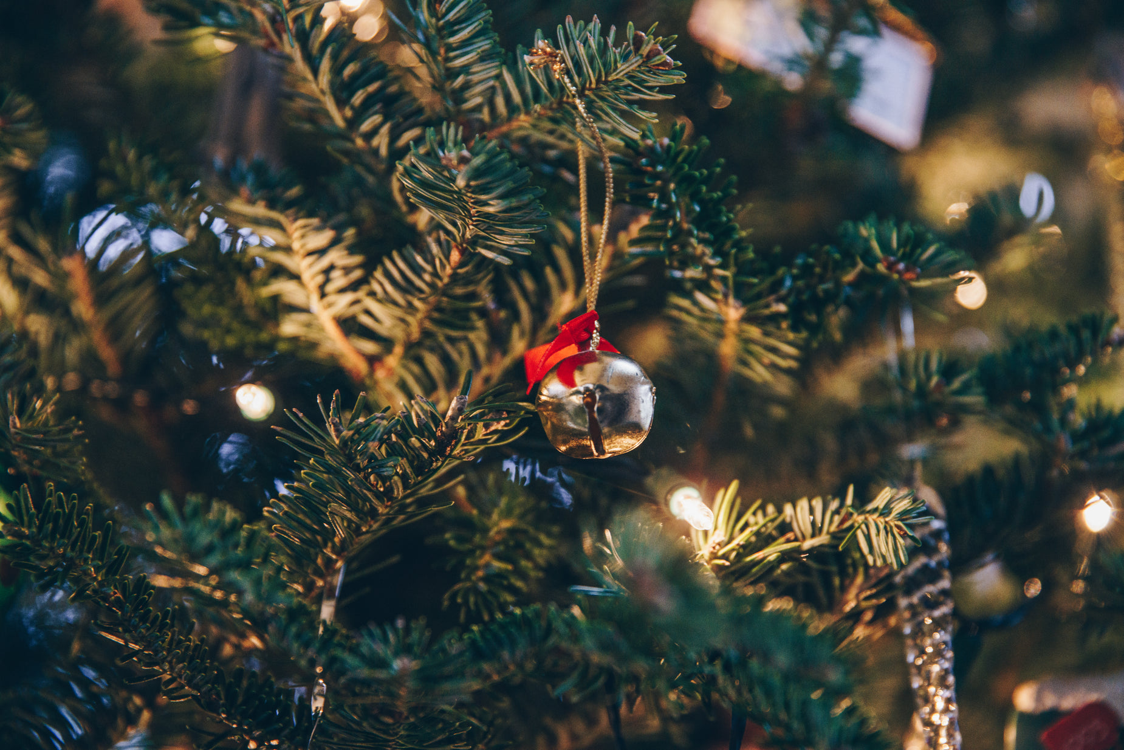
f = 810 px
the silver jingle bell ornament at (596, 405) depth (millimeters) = 231
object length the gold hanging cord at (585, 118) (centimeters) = 8.5
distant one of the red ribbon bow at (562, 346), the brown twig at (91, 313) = brown twig
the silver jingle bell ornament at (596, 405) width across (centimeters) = 3.4
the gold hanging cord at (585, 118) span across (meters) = 0.009
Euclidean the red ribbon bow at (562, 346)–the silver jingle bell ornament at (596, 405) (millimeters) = 27
